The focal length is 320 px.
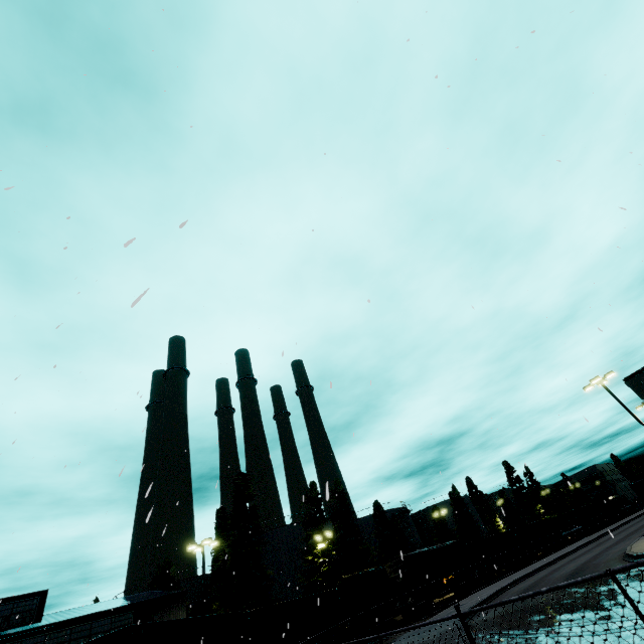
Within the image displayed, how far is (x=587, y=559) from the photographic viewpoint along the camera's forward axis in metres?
27.8

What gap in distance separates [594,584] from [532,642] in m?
11.3

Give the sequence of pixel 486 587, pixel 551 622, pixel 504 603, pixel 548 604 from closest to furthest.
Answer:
1. pixel 504 603
2. pixel 551 622
3. pixel 548 604
4. pixel 486 587

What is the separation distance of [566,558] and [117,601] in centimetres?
4680

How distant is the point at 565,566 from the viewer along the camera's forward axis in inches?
1170

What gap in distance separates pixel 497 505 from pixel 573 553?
46610mm

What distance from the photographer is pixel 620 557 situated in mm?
22547

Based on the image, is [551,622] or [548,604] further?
[548,604]

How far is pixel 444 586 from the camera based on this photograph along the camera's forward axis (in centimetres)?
3388

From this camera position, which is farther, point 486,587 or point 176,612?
point 486,587

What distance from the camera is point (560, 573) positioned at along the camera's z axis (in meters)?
26.5

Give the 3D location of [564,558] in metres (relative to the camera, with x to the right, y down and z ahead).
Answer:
(27.78, 27.21, 36.97)

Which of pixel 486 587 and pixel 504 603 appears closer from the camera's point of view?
pixel 504 603

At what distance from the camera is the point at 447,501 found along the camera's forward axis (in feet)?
230

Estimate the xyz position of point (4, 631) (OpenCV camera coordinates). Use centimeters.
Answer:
(-2266, 2209, 2298)

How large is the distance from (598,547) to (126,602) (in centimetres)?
4646

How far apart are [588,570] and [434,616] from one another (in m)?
13.6

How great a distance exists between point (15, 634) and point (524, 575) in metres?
42.3

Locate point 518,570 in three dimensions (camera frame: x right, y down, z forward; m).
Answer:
(26.21, 33.05, 42.91)

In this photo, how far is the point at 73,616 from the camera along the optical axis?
24109 millimetres

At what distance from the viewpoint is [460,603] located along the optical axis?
30562 mm

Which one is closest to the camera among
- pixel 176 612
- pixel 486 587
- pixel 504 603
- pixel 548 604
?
pixel 504 603

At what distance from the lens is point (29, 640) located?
21.7 meters
